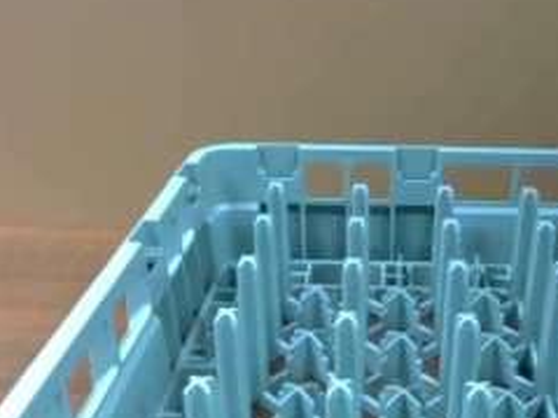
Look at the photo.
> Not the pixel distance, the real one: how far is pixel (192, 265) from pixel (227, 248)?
~2.1 inches
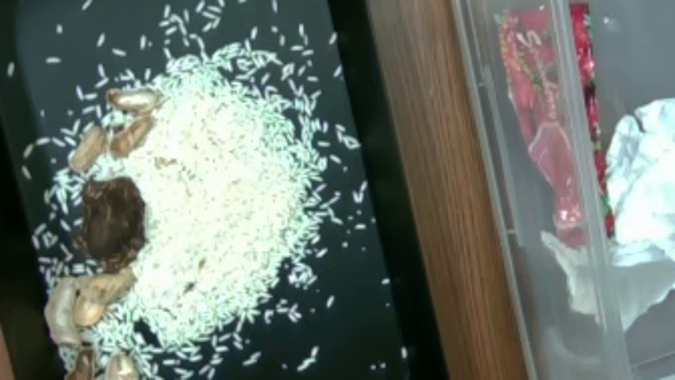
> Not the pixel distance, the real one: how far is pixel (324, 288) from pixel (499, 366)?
~4.5 inches
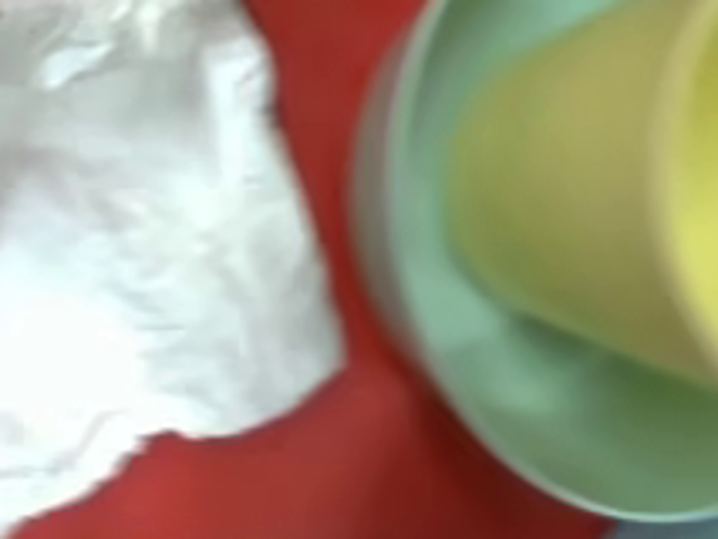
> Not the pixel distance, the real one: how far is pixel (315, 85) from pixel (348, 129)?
~0.4 inches
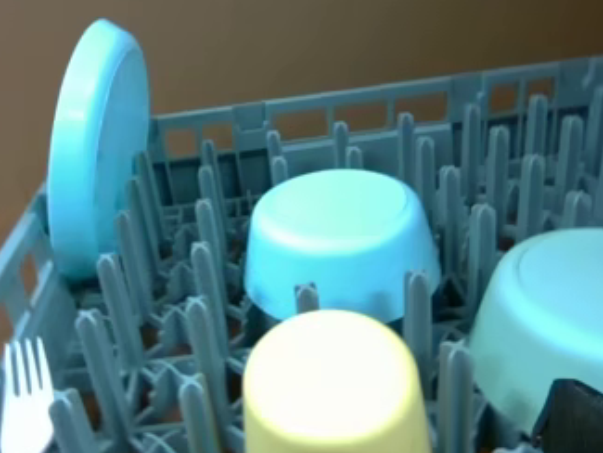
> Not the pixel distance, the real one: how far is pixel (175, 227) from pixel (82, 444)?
~10.2 inches
